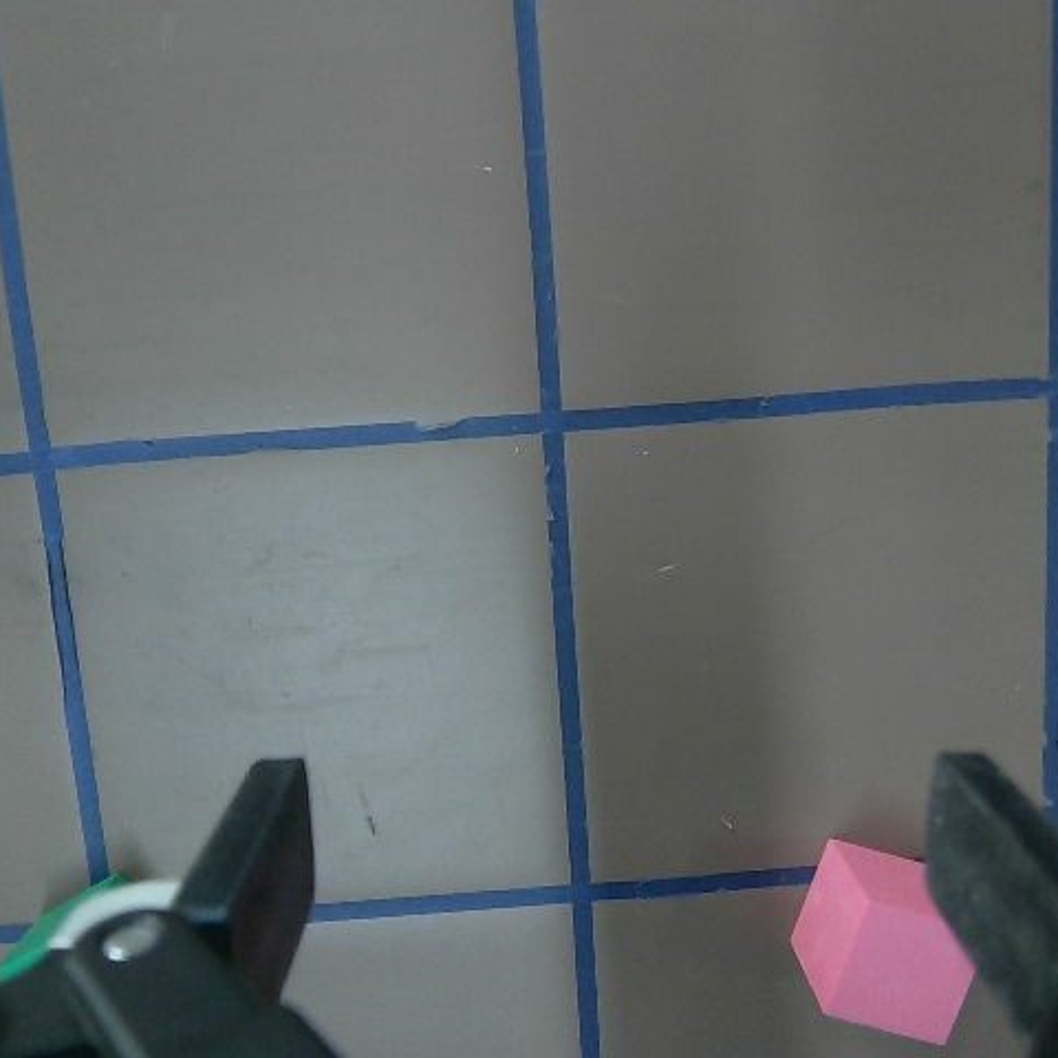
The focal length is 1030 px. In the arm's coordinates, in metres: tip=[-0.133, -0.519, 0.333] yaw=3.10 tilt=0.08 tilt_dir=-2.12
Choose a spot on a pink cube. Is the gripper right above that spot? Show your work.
Pink cube: pixel (887, 968)
Where the gripper would land: (558, 514)
Offset right in the picture ≈ 0.142 m
Offset up in the picture ≈ -0.199 m
Picture right, in the arm's axes = (cos(yaw), sin(yaw)) = (cos(3.10), sin(3.10)) = (-0.999, 0.042)
Picture up, in the arm's axes = (-sin(yaw), cos(yaw)) = (-0.042, -0.999)
Move = offset right * picture right + offset up * picture up = 0.142 * (-0.999, 0.042) + (-0.199) * (-0.042, -0.999) = (-0.133, 0.205) m
Target = tip + move = (-0.133, -0.519) + (-0.133, 0.205) = (-0.266, -0.314) m
Distance to move = sqrt((-0.133)^2 + 0.205^2) = 0.244 m
Lined up (within 0.02 m)? 0.244 >= 0.02, so no
